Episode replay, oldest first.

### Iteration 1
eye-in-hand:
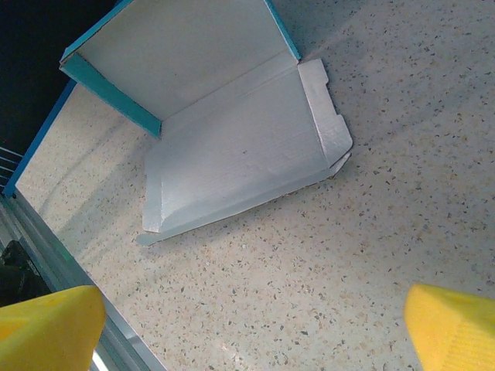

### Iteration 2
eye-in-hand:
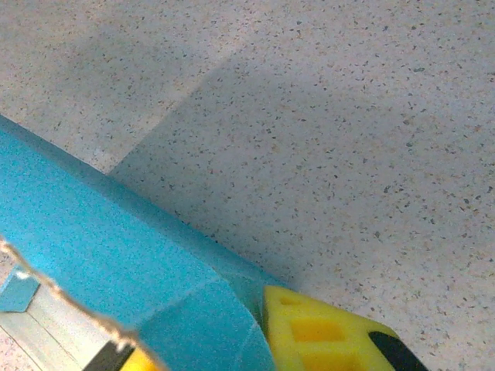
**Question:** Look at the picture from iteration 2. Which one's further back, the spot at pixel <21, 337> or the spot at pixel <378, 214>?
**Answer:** The spot at pixel <21, 337>.

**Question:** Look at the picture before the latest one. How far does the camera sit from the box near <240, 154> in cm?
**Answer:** 31.0 cm.

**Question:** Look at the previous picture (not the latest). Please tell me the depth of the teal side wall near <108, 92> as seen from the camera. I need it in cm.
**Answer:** 33.0 cm.

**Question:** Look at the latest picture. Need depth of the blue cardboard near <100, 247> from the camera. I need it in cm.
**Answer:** 5.6 cm.

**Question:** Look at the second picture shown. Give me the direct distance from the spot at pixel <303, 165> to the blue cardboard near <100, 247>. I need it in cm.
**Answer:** 18.7 cm.

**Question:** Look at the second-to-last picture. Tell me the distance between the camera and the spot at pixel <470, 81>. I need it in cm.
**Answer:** 22.0 cm.

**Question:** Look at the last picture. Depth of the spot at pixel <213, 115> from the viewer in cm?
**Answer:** 26.2 cm.

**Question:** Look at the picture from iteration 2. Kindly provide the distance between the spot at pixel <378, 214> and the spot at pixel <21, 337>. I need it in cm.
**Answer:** 29.8 cm.

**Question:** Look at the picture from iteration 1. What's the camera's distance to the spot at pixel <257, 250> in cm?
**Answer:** 26.1 cm.

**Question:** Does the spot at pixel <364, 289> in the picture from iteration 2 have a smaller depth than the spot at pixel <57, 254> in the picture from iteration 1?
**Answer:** Yes.

